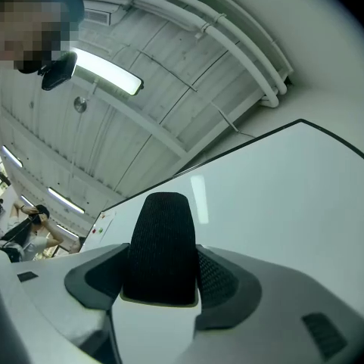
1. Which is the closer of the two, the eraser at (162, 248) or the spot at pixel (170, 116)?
the eraser at (162, 248)
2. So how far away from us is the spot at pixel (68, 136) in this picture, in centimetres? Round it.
142 centimetres
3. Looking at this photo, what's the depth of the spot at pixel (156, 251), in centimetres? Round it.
9 centimetres
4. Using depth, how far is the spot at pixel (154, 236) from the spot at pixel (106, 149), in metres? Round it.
2.08 metres
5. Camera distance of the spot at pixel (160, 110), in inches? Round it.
53 inches
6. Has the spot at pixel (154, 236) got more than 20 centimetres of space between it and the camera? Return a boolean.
false
